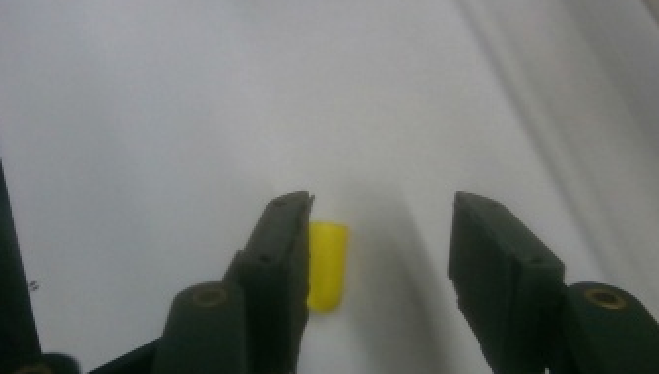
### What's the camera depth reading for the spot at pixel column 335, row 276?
124 mm.

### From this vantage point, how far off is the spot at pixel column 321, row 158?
136 mm.

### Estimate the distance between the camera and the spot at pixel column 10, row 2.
153 mm.

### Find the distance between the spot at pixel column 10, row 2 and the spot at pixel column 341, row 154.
128 mm.

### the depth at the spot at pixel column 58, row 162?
139 mm.

